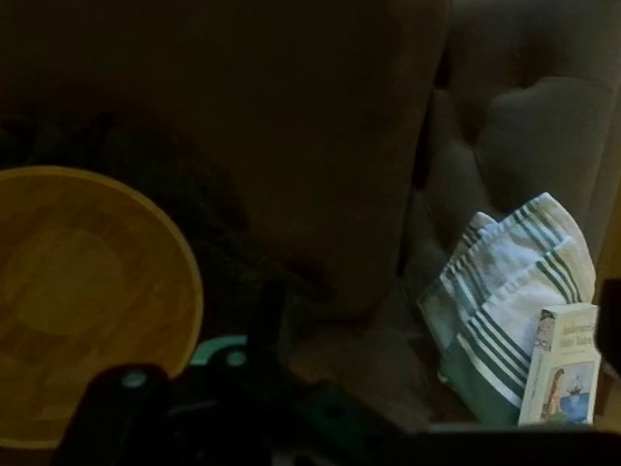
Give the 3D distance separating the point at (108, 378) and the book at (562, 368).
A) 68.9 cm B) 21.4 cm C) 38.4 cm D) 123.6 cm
A
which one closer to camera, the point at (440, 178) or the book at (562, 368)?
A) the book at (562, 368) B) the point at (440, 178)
A
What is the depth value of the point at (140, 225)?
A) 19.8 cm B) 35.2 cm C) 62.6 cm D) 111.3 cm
C
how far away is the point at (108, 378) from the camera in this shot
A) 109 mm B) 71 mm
A
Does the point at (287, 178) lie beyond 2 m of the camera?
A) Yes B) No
B
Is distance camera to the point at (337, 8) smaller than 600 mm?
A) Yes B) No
B
